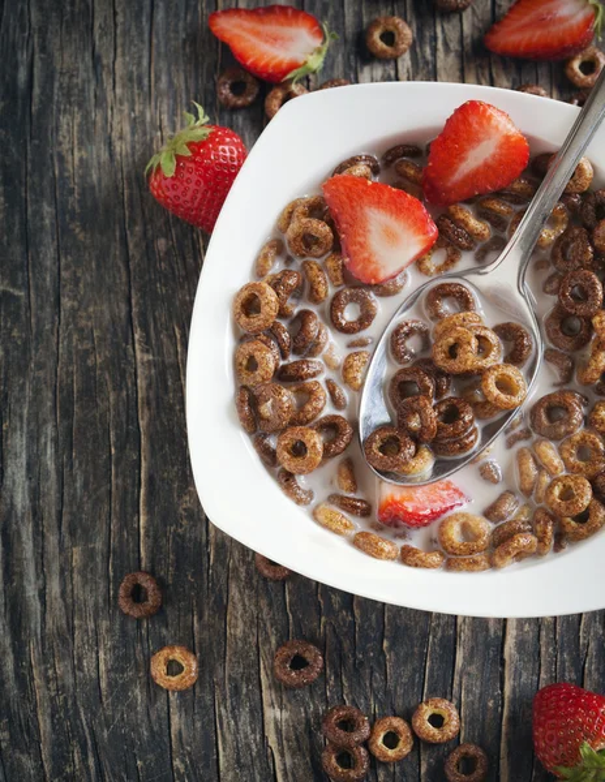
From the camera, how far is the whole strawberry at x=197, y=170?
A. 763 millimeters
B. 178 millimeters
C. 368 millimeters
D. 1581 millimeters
C. 368 millimeters
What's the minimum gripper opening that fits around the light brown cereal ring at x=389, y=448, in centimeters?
1.4 centimeters
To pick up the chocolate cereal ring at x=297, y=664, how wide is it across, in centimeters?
1.4 centimeters
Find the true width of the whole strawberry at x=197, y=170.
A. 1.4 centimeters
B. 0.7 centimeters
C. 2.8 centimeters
C. 2.8 centimeters
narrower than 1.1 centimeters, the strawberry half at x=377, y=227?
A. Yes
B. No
B. No
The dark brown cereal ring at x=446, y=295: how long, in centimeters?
1.3 centimeters
